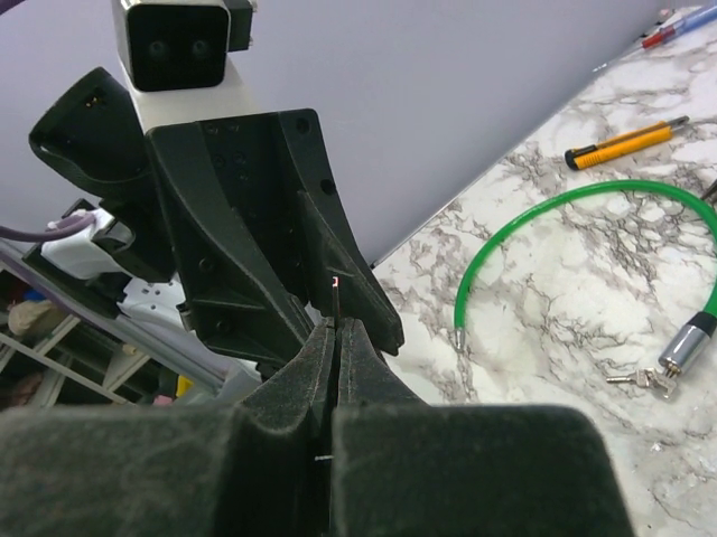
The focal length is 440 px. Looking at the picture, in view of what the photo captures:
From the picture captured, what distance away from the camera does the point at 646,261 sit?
0.458 metres

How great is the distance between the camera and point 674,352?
0.365m

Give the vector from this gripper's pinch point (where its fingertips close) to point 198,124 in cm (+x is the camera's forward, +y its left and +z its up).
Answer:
(3.6, 6.3, 8.2)

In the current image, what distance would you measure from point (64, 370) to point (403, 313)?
2.429 meters

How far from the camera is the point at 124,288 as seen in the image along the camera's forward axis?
1.697ft

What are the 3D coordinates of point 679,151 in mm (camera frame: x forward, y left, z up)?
(520, -381, 144)

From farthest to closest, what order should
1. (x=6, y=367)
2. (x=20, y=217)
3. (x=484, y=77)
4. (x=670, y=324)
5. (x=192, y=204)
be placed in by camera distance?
1. (x=6, y=367)
2. (x=484, y=77)
3. (x=20, y=217)
4. (x=670, y=324)
5. (x=192, y=204)

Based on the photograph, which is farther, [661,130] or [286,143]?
[661,130]

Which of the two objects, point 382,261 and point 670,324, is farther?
point 382,261

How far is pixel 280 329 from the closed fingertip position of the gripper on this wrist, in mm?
29

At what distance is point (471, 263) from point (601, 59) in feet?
1.561

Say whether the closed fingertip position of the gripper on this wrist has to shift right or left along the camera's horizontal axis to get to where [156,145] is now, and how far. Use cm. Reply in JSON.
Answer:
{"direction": "left", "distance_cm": 7.6}

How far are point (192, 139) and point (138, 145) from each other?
8.6cm

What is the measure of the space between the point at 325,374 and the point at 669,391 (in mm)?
388

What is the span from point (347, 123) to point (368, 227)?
0.188 m

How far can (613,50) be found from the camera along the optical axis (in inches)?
29.92

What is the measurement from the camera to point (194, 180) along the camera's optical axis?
17.7cm

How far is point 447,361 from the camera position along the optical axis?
54.0 centimetres

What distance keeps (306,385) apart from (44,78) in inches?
26.76

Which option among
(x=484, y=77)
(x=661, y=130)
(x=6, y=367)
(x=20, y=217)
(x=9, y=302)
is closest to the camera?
(x=661, y=130)

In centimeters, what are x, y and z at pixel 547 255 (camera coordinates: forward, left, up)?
(54.7, -23.1, 2.0)

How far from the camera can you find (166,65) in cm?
18.9

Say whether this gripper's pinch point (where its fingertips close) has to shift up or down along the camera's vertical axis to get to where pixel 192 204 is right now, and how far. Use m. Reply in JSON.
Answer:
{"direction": "up", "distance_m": 0.046}

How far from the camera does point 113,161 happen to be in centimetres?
24.3

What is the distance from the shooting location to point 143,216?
297mm

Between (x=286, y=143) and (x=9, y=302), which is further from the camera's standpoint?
(x=9, y=302)

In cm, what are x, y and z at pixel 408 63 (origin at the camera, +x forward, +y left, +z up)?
(68.4, -7.3, 32.7)
